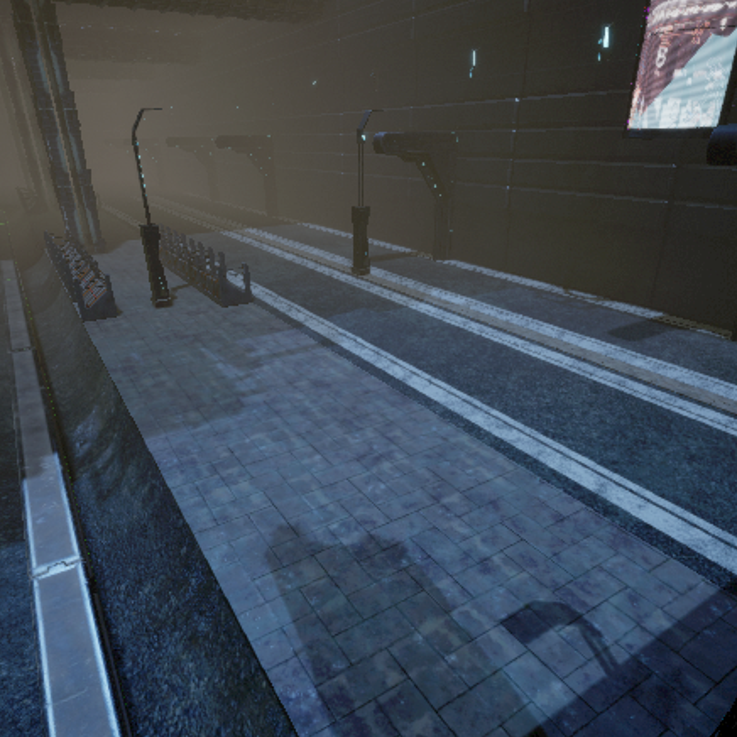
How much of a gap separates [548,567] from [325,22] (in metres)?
29.2

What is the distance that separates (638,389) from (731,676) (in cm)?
700

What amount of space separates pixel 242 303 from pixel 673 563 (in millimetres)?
14189

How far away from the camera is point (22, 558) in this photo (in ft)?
27.3

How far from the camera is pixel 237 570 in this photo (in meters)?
6.60

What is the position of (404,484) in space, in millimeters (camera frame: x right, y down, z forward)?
(559, 1813, 8303)

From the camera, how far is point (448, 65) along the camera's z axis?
21.7m

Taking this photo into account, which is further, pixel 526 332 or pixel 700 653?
pixel 526 332

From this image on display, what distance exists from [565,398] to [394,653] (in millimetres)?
7109

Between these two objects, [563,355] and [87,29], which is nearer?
[563,355]

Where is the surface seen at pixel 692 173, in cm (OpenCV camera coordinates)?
(857, -513, 1485)

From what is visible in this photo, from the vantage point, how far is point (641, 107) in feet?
51.3

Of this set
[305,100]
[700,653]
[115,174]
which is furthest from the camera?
[115,174]

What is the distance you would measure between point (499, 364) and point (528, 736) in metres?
8.89

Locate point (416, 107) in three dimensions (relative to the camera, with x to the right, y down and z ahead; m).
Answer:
(2.01, -10.94, 23.54)

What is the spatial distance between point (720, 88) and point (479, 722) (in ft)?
51.3

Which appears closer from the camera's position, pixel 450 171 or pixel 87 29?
pixel 450 171

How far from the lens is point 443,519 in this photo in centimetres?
751

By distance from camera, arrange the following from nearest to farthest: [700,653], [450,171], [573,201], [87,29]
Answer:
[700,653]
[573,201]
[450,171]
[87,29]

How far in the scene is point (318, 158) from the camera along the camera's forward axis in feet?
103

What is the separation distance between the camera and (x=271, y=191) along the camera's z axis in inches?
1453

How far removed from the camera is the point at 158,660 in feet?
21.0

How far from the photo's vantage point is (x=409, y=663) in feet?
17.7
